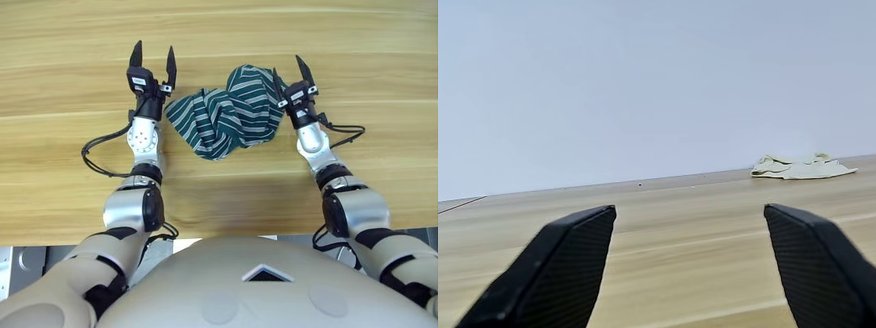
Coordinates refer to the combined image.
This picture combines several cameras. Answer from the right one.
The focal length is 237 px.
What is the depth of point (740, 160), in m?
0.587
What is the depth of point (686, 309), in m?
0.161
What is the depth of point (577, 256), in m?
0.071
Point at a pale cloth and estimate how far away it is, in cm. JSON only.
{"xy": [803, 165], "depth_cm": 56.2}
